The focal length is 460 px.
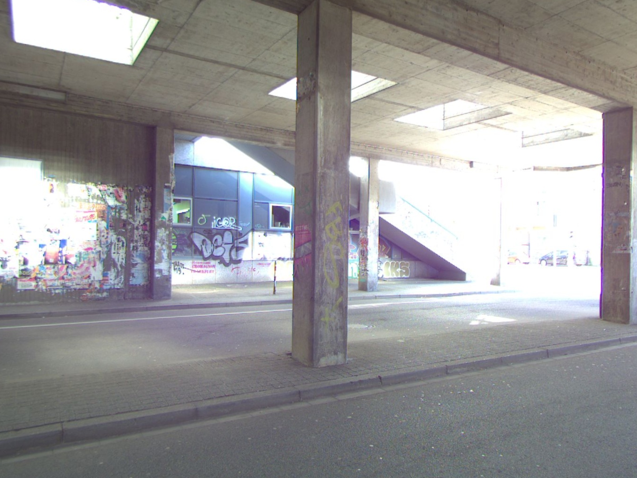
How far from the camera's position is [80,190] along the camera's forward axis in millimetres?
11449

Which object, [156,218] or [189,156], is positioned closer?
[156,218]

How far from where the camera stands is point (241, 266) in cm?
1747

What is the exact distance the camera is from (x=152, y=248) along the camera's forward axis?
12.1 meters

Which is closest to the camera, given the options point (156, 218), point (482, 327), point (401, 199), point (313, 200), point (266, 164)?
point (313, 200)

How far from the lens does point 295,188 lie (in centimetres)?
555

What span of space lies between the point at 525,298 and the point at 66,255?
12503 mm

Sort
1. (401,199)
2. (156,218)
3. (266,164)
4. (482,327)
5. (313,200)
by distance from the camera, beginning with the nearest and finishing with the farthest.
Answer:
(313,200) < (482,327) < (156,218) < (266,164) < (401,199)

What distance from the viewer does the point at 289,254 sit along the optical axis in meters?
5.58

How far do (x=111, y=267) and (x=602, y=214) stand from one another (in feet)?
37.2

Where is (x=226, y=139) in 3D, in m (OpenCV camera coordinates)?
(-3.08, -3.20, 15.49)

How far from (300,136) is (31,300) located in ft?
29.1

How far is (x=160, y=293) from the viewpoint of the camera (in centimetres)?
1223

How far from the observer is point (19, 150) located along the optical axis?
1072 centimetres

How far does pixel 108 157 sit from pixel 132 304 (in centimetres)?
373

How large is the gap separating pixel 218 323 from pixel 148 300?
3.73 m

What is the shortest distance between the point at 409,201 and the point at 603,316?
35.6 feet

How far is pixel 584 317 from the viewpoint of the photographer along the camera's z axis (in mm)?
9077

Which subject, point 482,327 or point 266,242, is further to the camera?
point 266,242

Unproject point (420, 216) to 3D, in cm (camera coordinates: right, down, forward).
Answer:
(436, -90, 1975)

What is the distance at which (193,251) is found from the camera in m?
16.4

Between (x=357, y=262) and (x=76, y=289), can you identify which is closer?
(x=76, y=289)

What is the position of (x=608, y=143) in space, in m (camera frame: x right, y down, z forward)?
(5.77, -1.83, 9.31)
